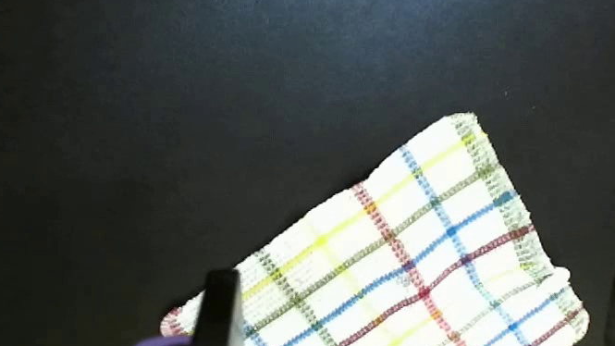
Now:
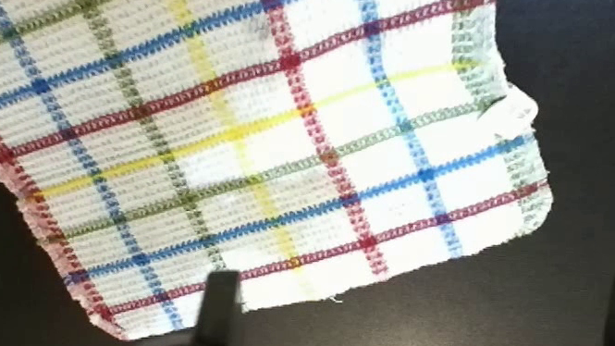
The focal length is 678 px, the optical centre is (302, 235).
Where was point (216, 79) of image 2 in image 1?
[380, 315]
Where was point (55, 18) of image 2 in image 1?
[278, 314]
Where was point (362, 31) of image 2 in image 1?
[460, 263]
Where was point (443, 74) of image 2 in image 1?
[514, 272]
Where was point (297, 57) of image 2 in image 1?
[428, 289]
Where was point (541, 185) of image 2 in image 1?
[579, 310]
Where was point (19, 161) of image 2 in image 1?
out of view
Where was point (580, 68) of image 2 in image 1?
[583, 242]
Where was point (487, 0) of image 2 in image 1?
[530, 229]
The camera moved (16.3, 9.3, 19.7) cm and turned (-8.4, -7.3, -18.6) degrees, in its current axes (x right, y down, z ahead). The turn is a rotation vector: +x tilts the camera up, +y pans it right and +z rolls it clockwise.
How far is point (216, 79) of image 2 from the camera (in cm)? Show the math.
Match in image 1: (380, 315)
Lens distortion: small
With the camera's turn undone = (380, 315) rotated by (8.4, 7.3, 18.6) degrees = (453, 252)
Shift in x = 453 − 216 = 237 px
Pixels from centre = 453 − 302 = 151 px
Depth = (focal length × move right − pixels from centre × move ahead) ÷ shift = (678 × 16.3 − 151 × 19.7) ÷ 237 = (11051.4 − 2974.7) ÷ 237 = 8076.7 ÷ 237 = 34.1 cm
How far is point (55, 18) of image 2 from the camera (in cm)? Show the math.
Match in image 1: (278, 314)
Lens distortion: small
With the camera's turn undone = (278, 314) rotated by (8.4, 7.3, 18.6) degrees = (355, 218)
Shift in x = 355 − 55 = 300 px
Pixels from centre = 355 − 302 = 53 px
Depth = (focal length × move right − pixels from centre × move ahead) ÷ shift = (678 × 16.3 − 53 × 19.7) ÷ 300 = (11051.4 − 1044.1) ÷ 300 = 10007.3 ÷ 300 = 33.4 cm
